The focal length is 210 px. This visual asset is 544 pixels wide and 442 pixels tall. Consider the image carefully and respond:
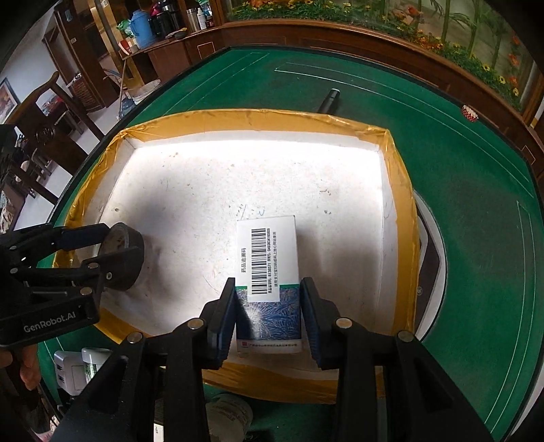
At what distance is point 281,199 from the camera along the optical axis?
0.161 meters

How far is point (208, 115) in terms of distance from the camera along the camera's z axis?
0.521ft

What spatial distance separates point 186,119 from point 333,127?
0.433 feet

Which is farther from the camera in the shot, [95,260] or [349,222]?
[349,222]

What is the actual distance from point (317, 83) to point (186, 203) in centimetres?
26.1

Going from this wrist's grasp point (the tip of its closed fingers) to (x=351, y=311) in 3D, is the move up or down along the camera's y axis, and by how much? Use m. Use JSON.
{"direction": "down", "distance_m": 0.018}

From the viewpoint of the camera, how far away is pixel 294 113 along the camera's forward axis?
0.485 feet

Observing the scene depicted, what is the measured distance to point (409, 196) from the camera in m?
0.105

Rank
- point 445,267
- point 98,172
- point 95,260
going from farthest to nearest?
point 98,172 > point 445,267 > point 95,260

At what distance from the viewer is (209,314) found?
0.082 m

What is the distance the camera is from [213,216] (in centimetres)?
16.5

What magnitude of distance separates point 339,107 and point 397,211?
17.7 cm

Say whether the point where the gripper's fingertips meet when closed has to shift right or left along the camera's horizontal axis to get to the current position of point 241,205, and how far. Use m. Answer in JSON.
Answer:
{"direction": "left", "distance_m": 0.025}

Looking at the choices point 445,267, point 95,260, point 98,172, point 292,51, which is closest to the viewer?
point 95,260

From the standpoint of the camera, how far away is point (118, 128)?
0.268 meters

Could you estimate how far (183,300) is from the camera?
0.141 m

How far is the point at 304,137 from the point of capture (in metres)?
0.165

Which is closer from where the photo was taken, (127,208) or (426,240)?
(426,240)

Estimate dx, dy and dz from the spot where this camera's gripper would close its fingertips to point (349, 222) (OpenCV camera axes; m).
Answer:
(0.057, -0.041, 0.017)

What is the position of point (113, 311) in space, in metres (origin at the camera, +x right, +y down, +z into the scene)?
(-0.144, 0.076, 0.140)

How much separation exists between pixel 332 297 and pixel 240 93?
291mm

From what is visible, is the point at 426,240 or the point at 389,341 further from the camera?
the point at 426,240

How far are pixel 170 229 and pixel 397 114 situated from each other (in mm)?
309

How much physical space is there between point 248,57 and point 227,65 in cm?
5.5

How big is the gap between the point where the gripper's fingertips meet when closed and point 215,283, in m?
0.044

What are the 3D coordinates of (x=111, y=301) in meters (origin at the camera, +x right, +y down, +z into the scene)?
(-0.150, 0.068, 0.144)

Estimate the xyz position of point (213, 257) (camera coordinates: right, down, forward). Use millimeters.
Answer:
(-43, 21, 151)
